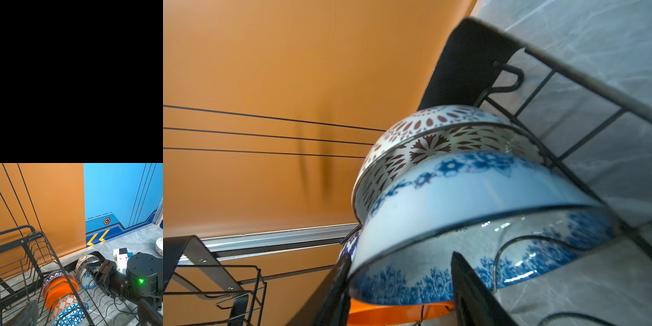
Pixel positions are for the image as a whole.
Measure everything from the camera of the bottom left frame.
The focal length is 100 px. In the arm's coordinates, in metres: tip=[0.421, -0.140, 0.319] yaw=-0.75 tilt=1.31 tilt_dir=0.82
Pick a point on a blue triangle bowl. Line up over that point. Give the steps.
Blue triangle bowl: pixel (71, 319)
Where the gripper would land: (87, 324)
Gap right in the picture ≈ -0.056 m
Gap up in the picture ≈ 0.067 m
Picture right, in the arm's axes = (cos(yaw), sin(yaw)) = (cos(-0.75), sin(-0.75)) = (0.732, -0.682)
Picture up, in the arm's axes = (-sin(yaw), cos(yaw)) = (0.682, 0.732)
Move = gap right · picture right + gap up · picture up = -0.056 · (0.732, -0.682) + 0.067 · (0.682, 0.732) = (0.005, 0.087) m
New position = tip + move = (0.421, -0.140) + (0.005, 0.087) = (0.426, -0.053) m
Distance to move = √(0.005² + 0.087²) = 0.087 m
Already lined up (within 0.02 m)? 0.087 ≥ 0.02, so no
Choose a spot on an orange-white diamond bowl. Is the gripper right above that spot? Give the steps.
Orange-white diamond bowl: pixel (68, 303)
Where the gripper would land: (87, 324)
Gap right in the picture ≈ -0.054 m
Gap up in the picture ≈ 0.075 m
Picture right, in the arm's axes = (cos(yaw), sin(yaw)) = (cos(-0.75), sin(-0.75)) = (0.732, -0.682)
Picture up, in the arm's axes = (-sin(yaw), cos(yaw)) = (0.682, 0.732)
Move = gap right · picture right + gap up · picture up = -0.054 · (0.732, -0.682) + 0.075 · (0.682, 0.732) = (0.012, 0.092) m
New position = tip + move = (0.421, -0.140) + (0.012, 0.092) = (0.433, -0.048) m
Distance to move = √(0.012² + 0.092²) = 0.093 m
Lined up (within 0.02 m)? 0.093 ≥ 0.02, so no
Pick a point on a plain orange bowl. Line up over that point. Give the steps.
Plain orange bowl: pixel (61, 290)
Where the gripper would land: (87, 324)
Gap right in the picture ≈ -0.082 m
Gap up in the picture ≈ 0.118 m
Picture right, in the arm's axes = (cos(yaw), sin(yaw)) = (cos(-0.75), sin(-0.75)) = (0.732, -0.682)
Picture up, in the arm's axes = (-sin(yaw), cos(yaw)) = (0.682, 0.732)
Move = gap right · picture right + gap up · picture up = -0.082 · (0.732, -0.682) + 0.118 · (0.682, 0.732) = (0.020, 0.142) m
New position = tip + move = (0.421, -0.140) + (0.020, 0.142) = (0.441, 0.002) m
Distance to move = √(0.020² + 0.142²) = 0.143 m
Already lined up (within 0.02 m)? 0.143 ≥ 0.02, so no
